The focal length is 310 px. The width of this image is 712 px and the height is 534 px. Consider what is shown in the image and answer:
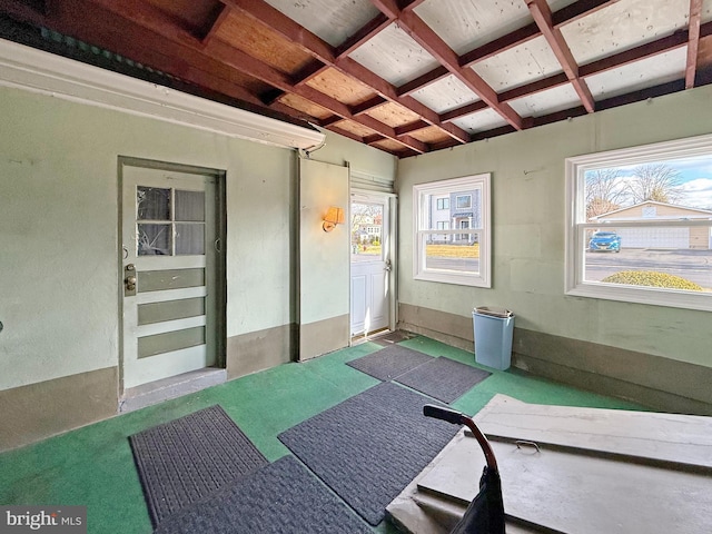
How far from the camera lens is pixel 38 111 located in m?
2.08

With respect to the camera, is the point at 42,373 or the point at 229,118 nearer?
the point at 42,373

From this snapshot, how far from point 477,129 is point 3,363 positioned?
465 centimetres

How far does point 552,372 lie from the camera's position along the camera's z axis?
317 centimetres

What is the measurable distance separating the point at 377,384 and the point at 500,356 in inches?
55.3

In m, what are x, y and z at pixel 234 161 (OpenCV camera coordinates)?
(-1.18, -1.02, 2.98)

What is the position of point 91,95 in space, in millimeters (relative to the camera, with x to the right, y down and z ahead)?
(-1865, -1213, 2172)

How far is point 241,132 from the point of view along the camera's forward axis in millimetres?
2936

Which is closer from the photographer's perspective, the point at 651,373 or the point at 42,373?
the point at 42,373

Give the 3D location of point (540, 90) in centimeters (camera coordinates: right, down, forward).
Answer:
(154, -148, 257)

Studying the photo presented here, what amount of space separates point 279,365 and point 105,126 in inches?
103

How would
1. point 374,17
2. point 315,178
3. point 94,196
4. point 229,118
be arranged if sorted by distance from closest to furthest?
point 374,17
point 94,196
point 229,118
point 315,178

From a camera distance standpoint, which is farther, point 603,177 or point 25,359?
point 603,177

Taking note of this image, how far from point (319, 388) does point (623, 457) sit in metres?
2.18

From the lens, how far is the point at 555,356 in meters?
3.14

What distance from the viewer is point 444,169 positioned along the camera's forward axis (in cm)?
402

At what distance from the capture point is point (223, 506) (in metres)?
1.60

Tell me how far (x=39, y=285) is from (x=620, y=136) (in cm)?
473

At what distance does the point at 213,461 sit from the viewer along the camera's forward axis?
193cm

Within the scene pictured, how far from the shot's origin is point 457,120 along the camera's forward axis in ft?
11.1

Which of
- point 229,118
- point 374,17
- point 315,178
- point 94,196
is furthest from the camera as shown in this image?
point 315,178

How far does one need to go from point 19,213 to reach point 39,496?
172cm

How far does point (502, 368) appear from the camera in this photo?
333 cm
